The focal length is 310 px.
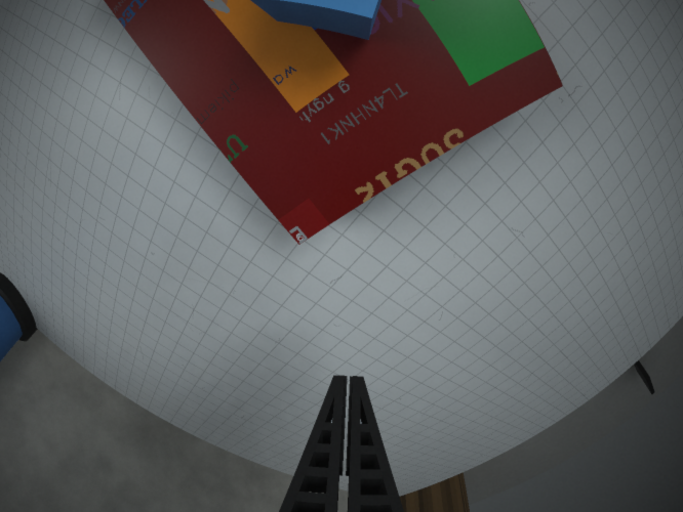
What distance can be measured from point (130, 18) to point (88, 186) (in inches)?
4.62

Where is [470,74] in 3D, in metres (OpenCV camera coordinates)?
(0.045, -0.065, 0.090)

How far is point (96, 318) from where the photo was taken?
21.2cm

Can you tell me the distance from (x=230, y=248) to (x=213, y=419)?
0.690 feet

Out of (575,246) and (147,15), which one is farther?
(575,246)

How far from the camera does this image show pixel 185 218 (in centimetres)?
16.1

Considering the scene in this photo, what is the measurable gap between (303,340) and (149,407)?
0.24 meters

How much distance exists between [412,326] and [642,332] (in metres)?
0.24

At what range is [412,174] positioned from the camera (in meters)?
0.14

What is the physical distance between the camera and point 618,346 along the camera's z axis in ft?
0.65

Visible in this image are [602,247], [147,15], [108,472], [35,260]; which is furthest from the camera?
[108,472]

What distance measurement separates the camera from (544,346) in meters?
0.20

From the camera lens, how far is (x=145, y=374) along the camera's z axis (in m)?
0.24

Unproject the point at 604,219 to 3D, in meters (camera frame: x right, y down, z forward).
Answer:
(0.163, -0.023, 0.144)

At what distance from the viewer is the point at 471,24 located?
81 millimetres

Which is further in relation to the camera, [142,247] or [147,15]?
[142,247]

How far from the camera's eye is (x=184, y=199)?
6.10 inches

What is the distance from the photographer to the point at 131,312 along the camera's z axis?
0.664 ft

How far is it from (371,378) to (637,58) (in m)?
0.28

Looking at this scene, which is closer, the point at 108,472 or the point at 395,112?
the point at 395,112

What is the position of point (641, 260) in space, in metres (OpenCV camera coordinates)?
(0.223, 0.002, 0.155)

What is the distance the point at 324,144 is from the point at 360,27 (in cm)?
4.5

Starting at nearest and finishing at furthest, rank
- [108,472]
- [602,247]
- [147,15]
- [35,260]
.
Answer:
[147,15]
[602,247]
[35,260]
[108,472]
